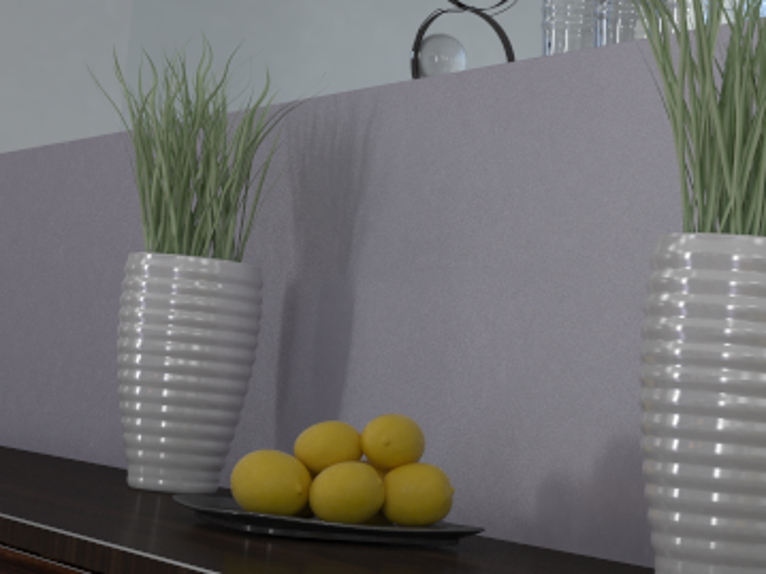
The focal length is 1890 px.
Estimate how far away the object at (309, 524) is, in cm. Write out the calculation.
Endpoints: (174, 499), (460, 540)
True size ~ 23.9 cm
Size in the image = sqrt((460 - 174)**2 + (540 - 499)**2) = 289 px
Distance from the camera = focal length * true size / size in the image = 1890 * 23.9 / 289 = 156.3 cm
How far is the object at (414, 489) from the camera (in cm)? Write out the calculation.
Endpoints: (384, 493), (453, 493)
True size ~ 5.6 cm
Size in the image = 453 - 384 = 69 px
Distance from the camera = focal length * true size / size in the image = 1890 * 5.6 / 69 = 153.4 cm
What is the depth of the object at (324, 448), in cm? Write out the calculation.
Endpoints: (294, 455), (358, 431)
True size ~ 5.7 cm
Size in the image = sqrt((358 - 294)**2 + (455 - 431)**2) = 68 px
Distance from the camera = focal length * true size / size in the image = 1890 * 5.7 / 68 = 158.4 cm
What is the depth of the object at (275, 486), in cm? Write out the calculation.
Endpoints: (230, 482), (310, 482)
True size ~ 6.5 cm
Size in the image = 310 - 230 = 80 px
Distance from the camera = focal length * true size / size in the image = 1890 * 6.5 / 80 = 153.6 cm
